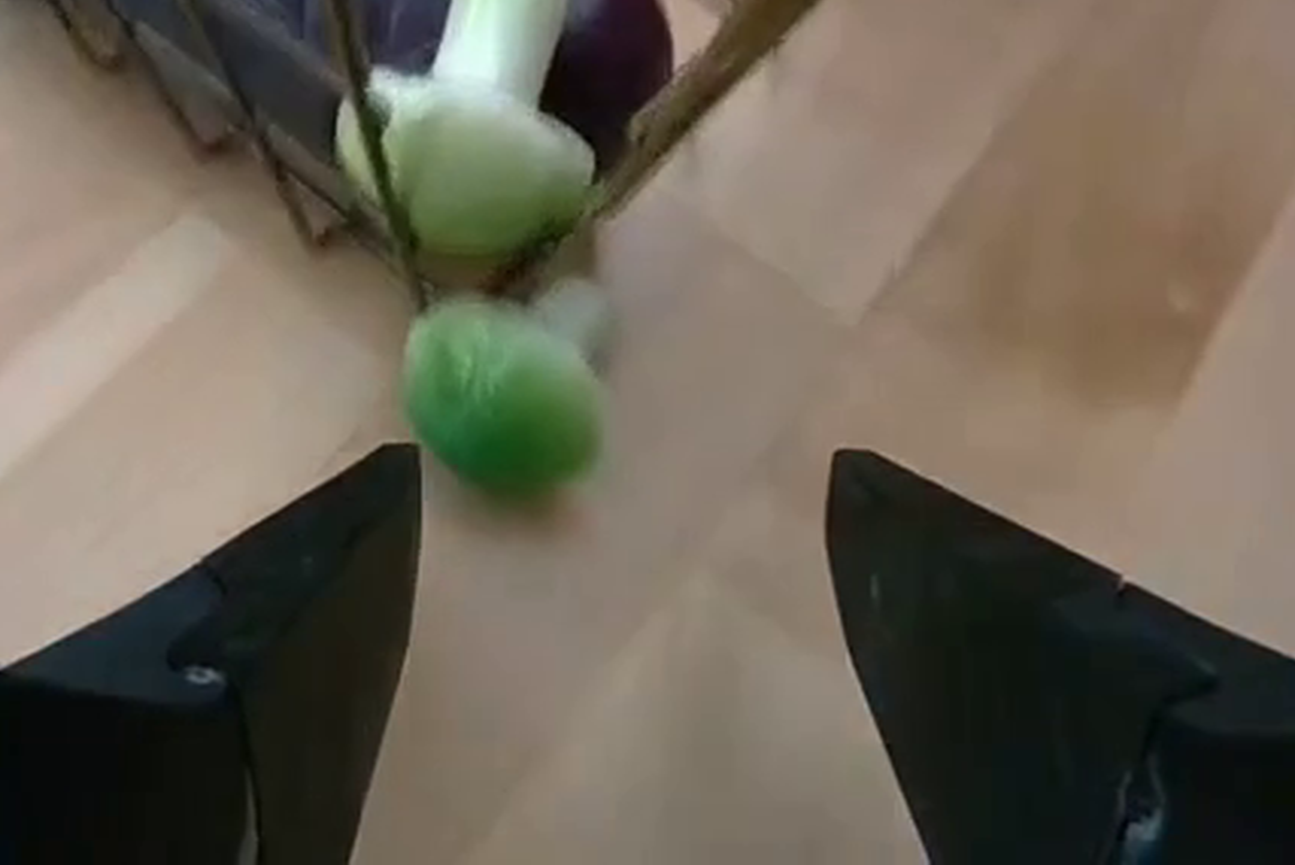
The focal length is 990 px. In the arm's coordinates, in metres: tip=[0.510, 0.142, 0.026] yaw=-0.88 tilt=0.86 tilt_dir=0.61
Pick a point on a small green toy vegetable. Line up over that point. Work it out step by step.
Small green toy vegetable: pixel (507, 393)
Going straight down, the gripper lands at: (571, 565)
Gap right in the image ≈ -0.011 m
Gap up in the image ≈ 0.014 m
Image right, in the arm's axes = (cos(yaw), sin(yaw)) = (cos(-0.88), sin(-0.88)) = (0.637, -0.771)
Image up, in the arm's axes = (-sin(yaw), cos(yaw)) = (0.771, 0.637)
Move = gap right × image right + gap up × image up = -0.011 × (0.637, -0.771) + 0.014 × (0.771, 0.637) = (0.004, 0.017) m
New position = tip + move = (0.510, 0.142) + (0.004, 0.017) = (0.514, 0.159) m
Length of the move = √(0.004² + 0.017²) = 0.017 m
Lined up to begin with (within 0.02 m)? 0.017 < 0.02, so yes
